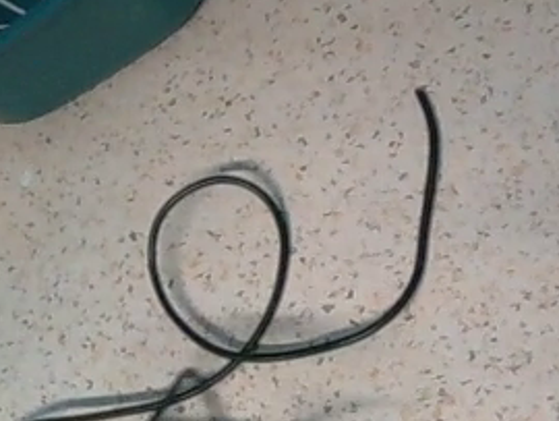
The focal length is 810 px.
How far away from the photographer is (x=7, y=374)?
370mm

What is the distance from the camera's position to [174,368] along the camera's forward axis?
0.325 metres

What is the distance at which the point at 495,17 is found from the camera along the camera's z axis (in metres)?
0.283

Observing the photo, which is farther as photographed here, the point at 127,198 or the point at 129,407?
the point at 127,198

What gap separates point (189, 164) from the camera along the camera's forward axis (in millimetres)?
343

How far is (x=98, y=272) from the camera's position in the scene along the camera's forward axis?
35.7cm

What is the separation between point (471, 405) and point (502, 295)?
3.7cm

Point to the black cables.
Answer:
(431, 191)

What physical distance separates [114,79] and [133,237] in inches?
2.95

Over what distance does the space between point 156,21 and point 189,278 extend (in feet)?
0.346

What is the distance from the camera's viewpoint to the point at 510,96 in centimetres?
27.4

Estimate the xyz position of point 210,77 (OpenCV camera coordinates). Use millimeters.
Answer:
(-28, -56, 348)

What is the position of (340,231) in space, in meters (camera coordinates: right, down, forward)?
(0.023, 0.007, 0.299)

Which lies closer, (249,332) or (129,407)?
(249,332)

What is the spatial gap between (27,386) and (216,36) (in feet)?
0.541

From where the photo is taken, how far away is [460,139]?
11.05 inches

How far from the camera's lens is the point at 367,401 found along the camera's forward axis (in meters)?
0.280

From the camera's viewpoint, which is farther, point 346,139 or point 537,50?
point 346,139
